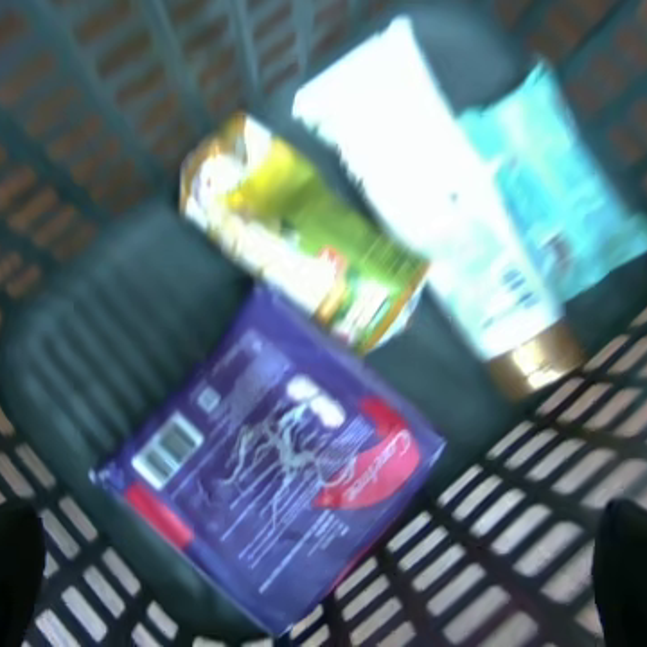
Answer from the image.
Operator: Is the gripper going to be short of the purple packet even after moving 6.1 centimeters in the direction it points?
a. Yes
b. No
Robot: a
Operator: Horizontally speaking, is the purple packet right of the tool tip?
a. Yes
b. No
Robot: b
